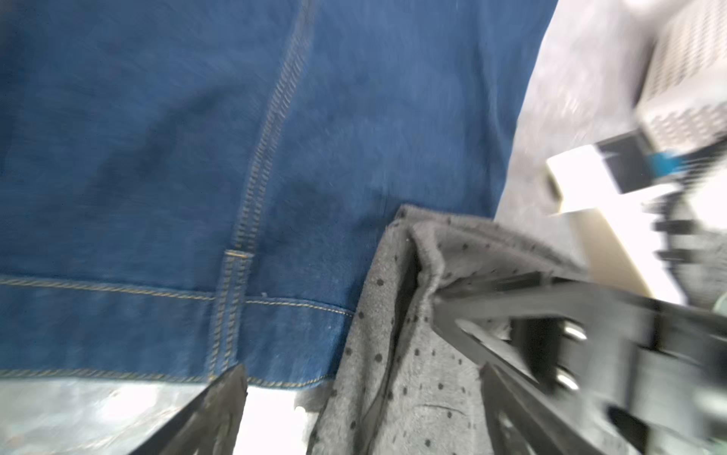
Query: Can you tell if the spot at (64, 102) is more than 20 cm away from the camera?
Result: No.
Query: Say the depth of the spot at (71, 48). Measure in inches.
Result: Approximately 4.6 in.
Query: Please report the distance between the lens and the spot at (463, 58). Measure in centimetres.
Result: I'd say 21.8 cm.
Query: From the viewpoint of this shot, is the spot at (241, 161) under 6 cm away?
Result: No.
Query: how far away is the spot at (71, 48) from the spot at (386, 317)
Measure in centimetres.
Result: They're about 19.6 cm apart.
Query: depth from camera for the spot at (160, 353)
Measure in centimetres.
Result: 11.8 cm from the camera.
